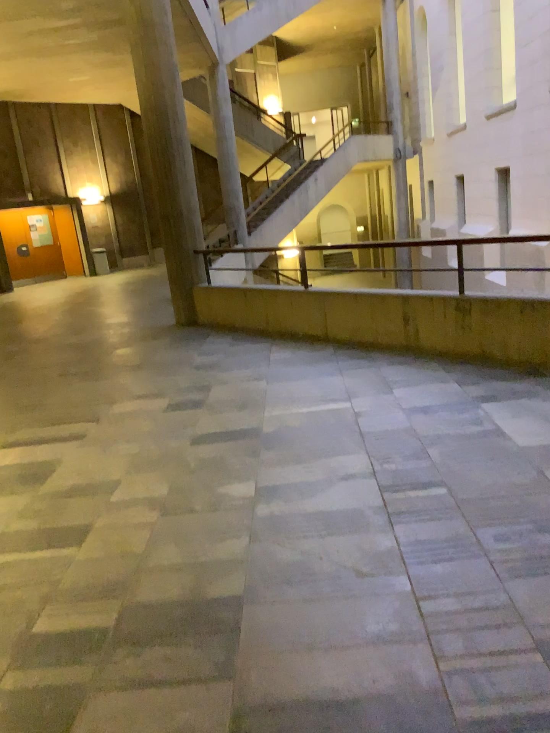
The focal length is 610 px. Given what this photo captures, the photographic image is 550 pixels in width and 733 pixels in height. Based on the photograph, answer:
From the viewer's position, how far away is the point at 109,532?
2.77 m

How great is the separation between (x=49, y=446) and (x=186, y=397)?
3.57 feet

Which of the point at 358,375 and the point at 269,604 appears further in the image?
the point at 358,375

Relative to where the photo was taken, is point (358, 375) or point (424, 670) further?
point (358, 375)

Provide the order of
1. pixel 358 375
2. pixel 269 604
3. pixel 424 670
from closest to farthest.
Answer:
pixel 424 670
pixel 269 604
pixel 358 375

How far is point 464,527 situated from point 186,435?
1.96 metres

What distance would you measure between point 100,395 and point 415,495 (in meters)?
3.05

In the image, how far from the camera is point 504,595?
2.04 metres

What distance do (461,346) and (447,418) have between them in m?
1.38

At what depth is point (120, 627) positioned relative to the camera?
211cm

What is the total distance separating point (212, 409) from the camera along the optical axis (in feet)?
14.2

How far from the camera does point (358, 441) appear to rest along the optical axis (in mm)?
3463

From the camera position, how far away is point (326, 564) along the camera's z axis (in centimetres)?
233

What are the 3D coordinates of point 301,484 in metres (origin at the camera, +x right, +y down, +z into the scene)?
(0.13, 0.62, 3.02)

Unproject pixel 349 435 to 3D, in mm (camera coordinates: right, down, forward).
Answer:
(444, 450, 3557)

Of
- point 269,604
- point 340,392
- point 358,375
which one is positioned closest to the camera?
point 269,604

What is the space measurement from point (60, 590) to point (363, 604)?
46.8 inches

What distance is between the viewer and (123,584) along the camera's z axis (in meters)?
2.36

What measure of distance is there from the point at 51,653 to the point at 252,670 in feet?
2.28

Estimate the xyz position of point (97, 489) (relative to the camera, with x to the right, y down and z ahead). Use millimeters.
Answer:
(-942, 701, 3244)

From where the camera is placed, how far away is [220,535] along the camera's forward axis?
2.63 metres

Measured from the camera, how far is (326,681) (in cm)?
177
